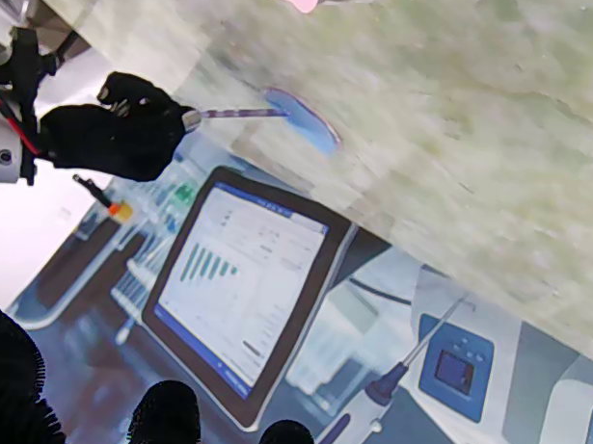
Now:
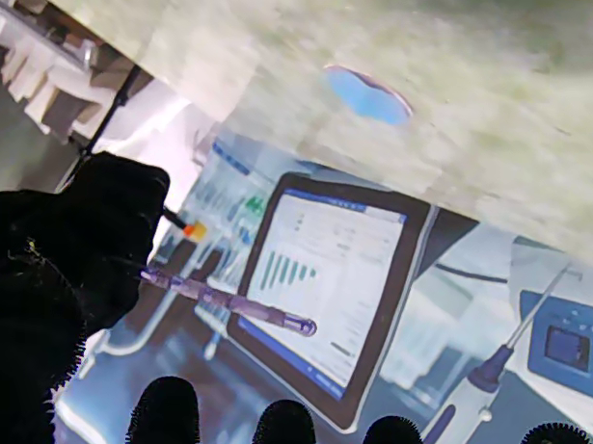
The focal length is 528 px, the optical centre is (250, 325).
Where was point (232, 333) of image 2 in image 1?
[147, 320]
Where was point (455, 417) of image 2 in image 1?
[349, 426]
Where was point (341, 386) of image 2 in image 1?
[248, 385]
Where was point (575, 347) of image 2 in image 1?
[461, 372]
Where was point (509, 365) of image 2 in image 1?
[402, 382]
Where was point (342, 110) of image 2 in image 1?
[276, 123]
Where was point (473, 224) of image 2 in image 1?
[387, 247]
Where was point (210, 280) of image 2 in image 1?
[130, 264]
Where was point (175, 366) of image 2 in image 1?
[83, 347]
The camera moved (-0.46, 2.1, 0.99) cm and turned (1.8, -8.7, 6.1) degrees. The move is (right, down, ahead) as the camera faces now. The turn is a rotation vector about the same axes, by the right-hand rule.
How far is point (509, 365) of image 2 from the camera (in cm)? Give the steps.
Match in image 1: (402, 382)
Lens distortion: small
Without the rotation = (402, 382) rotated by (-1.8, 8.7, -6.1) degrees = (501, 381)
Disparity in y = 381 − 365 = 16 px
Pixels from centre = 381 − 325 = 56 px
Depth = (focal length × move down − pixels from centre × move ahead) ÷ disparity = (528 × 2.1 − 56 × 0.99) ÷ 16 = (1108.8 − 55.44) ÷ 16 = 1053.36 ÷ 16 = 65.8 cm
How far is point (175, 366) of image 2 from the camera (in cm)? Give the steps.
Match in image 1: (83, 347)
Lens distortion: small
Without the rotation = (83, 347) rotated by (-1.8, 8.7, -6.1) degrees = (171, 375)
Disparity in y = 375 − 366 = 9 px, too small to triangulate
Depth ≈ 111.9 cm
